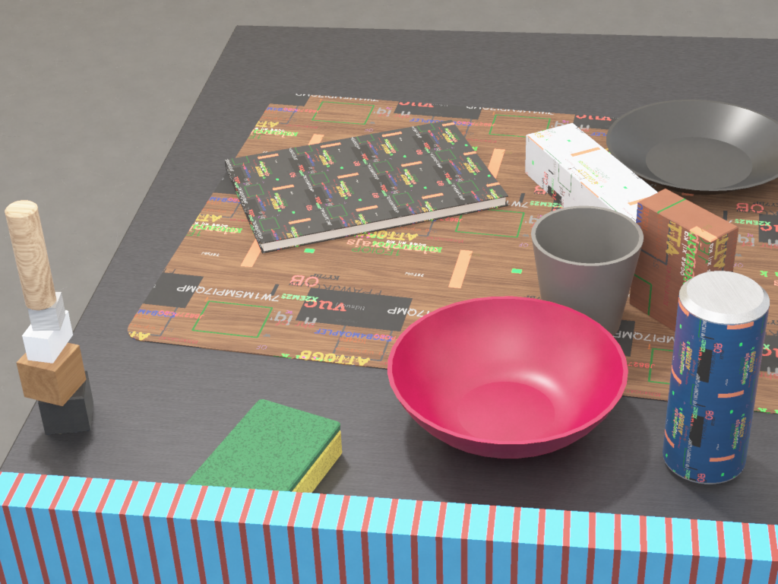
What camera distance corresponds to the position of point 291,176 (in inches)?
47.31

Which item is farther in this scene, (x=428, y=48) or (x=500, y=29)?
(x=500, y=29)

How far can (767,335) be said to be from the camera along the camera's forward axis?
3.314ft

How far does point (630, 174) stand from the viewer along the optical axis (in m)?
1.130

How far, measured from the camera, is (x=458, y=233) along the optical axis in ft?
3.729

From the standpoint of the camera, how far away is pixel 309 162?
1.221 m

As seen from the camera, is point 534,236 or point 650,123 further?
point 650,123

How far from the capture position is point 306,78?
138.3cm

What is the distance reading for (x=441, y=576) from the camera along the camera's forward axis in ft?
1.869

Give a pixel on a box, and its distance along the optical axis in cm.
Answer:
(677, 252), 98.2 cm

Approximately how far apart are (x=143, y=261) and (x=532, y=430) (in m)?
0.372

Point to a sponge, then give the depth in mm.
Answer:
(273, 451), 884 mm

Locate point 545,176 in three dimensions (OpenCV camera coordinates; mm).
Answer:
(133, -98, 1179)

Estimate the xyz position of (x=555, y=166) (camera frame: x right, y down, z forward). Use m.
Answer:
(0.139, -0.105, 1.156)

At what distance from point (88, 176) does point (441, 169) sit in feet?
4.995

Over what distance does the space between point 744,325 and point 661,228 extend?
18.8 centimetres

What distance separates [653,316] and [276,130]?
0.434m

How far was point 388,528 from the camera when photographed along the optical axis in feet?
1.843
